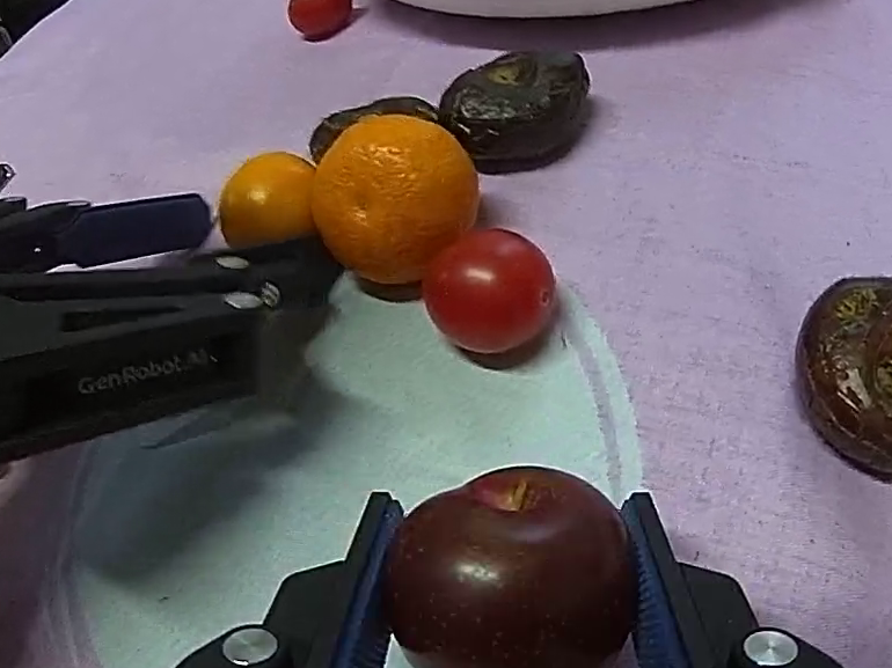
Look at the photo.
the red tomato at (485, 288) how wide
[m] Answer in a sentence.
The breadth of the red tomato at (485, 288) is about 0.029 meters.
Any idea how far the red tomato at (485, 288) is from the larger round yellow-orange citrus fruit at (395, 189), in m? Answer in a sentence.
Measured point to point, the red tomato at (485, 288) and the larger round yellow-orange citrus fruit at (395, 189) are 0.036 meters apart.
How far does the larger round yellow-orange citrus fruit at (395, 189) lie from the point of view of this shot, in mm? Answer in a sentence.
Looking through the camera, the larger round yellow-orange citrus fruit at (395, 189) is about 169 millimeters away.
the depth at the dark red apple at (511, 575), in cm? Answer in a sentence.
From the viewpoint of this photo, the dark red apple at (511, 575) is 9.0 centimeters away.
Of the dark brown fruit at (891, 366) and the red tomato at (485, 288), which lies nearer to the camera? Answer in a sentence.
Of the dark brown fruit at (891, 366) and the red tomato at (485, 288), nearest the camera position is the dark brown fruit.
